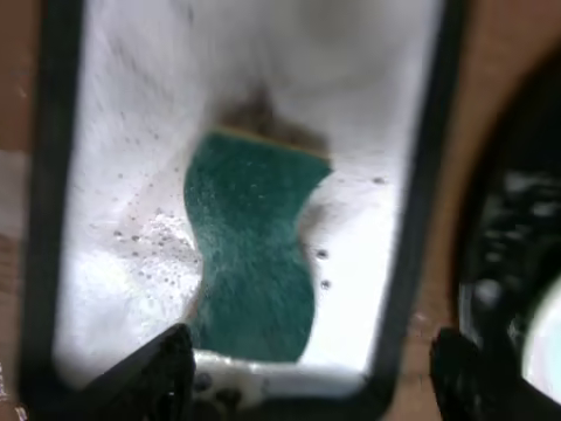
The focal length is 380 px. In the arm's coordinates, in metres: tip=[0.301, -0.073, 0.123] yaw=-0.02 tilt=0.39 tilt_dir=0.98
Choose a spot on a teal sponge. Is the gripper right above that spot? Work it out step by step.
Teal sponge: pixel (257, 239)
Spot straight below the gripper: (267, 251)
Offset right in the image ~ -0.005 m
Offset up in the image ~ 0.006 m
Image right, in the arm's axes = (cos(yaw), sin(yaw)) = (cos(-0.02), sin(-0.02)) = (1.000, -0.020)
Image up, in the arm's axes = (-sin(yaw), cos(yaw)) = (0.020, 1.000)
Move = offset right * image right + offset up * image up = -0.005 * (1.000, -0.020) + 0.006 * (0.020, 1.000) = (-0.005, 0.006) m
Target = tip + move = (0.301, -0.073) + (-0.005, 0.006) = (0.296, -0.067) m
Length of the move = sqrt((-0.005)**2 + 0.006**2) = 0.008 m
Lined up (within 0.02 m)? 0.008 < 0.02, so yes
